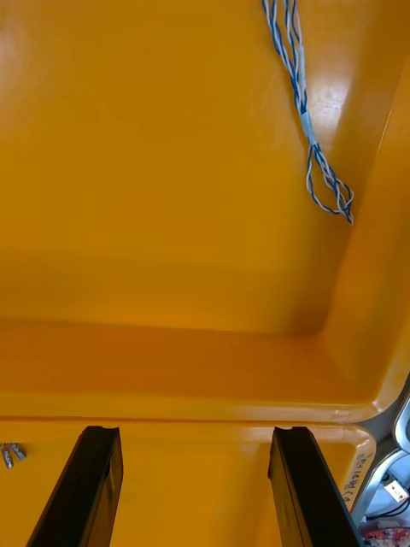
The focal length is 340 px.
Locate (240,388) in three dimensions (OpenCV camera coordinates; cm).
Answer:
(2.5, 6.8, 19.9)

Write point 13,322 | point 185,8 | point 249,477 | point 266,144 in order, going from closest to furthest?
1. point 185,8
2. point 266,144
3. point 13,322
4. point 249,477

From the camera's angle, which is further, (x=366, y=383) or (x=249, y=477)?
(x=249, y=477)

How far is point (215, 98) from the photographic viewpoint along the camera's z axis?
18.8cm

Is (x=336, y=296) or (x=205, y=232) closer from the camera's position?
(x=205, y=232)

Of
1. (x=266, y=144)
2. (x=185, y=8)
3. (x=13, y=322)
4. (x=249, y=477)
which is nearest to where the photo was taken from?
(x=185, y=8)

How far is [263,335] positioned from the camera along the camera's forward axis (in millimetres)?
251

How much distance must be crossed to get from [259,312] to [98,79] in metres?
0.176

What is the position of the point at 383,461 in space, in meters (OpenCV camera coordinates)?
(0.171, 0.174, 0.307)

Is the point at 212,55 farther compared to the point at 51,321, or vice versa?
the point at 51,321

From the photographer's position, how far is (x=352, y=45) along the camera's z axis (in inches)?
7.32

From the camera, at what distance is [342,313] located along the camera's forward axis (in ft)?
0.771

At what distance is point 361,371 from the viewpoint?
212mm

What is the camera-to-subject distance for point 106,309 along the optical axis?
0.752 feet

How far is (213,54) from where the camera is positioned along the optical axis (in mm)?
179

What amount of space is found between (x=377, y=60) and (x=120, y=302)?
21.4cm

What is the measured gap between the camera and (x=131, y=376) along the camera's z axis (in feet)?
0.639

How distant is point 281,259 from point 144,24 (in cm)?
15.7

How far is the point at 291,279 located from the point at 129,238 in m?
0.115

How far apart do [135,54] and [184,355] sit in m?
0.175

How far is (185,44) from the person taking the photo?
0.578ft

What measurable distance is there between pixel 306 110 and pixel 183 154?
0.244ft

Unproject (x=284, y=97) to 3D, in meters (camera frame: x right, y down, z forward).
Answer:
(0.050, -0.101, 0.192)
